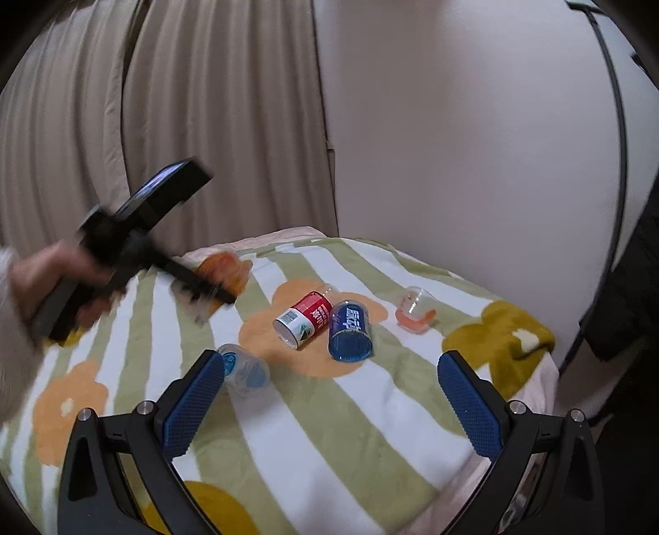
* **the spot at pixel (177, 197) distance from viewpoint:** 0.163 m
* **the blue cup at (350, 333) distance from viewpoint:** 0.352 m
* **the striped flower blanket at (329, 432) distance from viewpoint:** 0.255 m
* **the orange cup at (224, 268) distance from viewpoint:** 0.260 m
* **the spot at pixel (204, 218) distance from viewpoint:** 1.038 m
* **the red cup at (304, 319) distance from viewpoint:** 0.407 m
